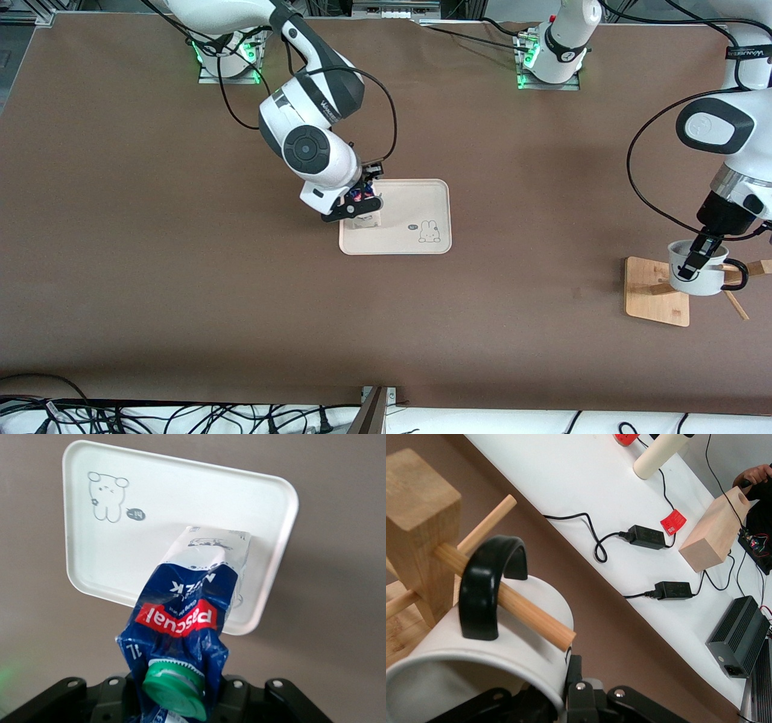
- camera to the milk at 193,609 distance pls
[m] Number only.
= 0.133
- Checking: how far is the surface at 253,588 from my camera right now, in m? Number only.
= 0.322
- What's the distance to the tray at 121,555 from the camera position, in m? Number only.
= 0.354
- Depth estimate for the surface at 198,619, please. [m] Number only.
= 0.124
